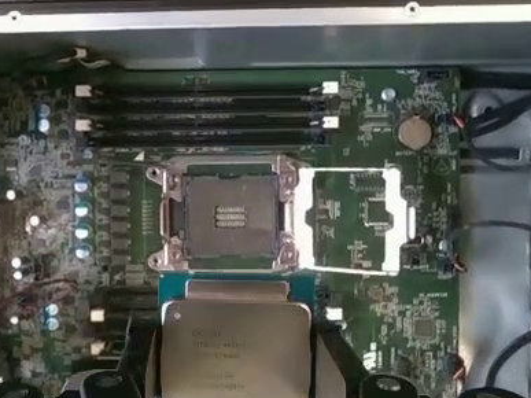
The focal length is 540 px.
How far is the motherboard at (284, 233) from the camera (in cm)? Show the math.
Real size ~ 27.6 cm
Edge pixels: (9, 229), (449, 236)
Apparent size = sqrt((449 - 9)**2 + (236 - 229)**2) = 440 px
Depth = focal length * real size / apparent size = 540 * 27.6 / 440 = 33.9 cm
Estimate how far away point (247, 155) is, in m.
0.336
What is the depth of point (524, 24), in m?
0.189
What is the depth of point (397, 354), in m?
0.342
